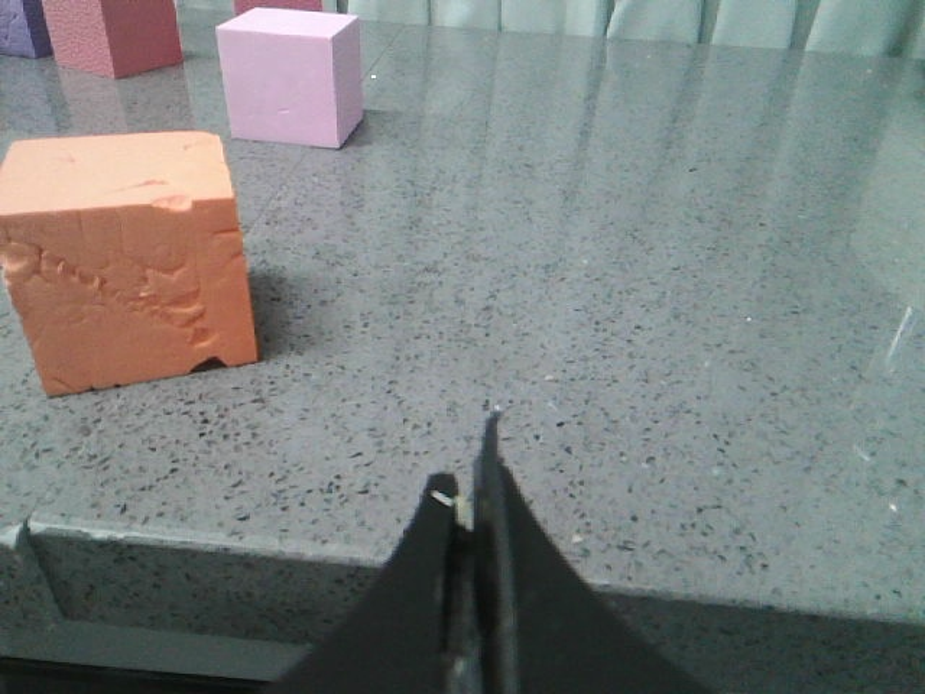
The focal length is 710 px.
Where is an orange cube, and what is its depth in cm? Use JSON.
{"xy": [126, 256], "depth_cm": 20.2}
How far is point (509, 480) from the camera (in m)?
0.108
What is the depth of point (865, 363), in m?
0.253
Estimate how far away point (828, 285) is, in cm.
29.9
